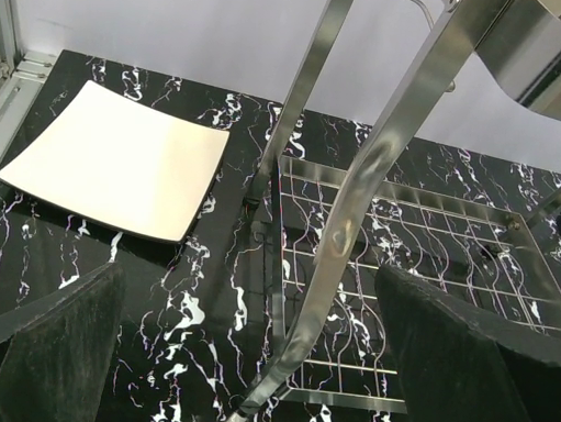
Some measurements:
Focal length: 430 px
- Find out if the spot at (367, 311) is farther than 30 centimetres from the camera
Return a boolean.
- True
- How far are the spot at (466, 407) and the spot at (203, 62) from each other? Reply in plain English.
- approx 66.8 centimetres
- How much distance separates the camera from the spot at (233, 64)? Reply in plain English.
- About 68.2 centimetres from the camera.
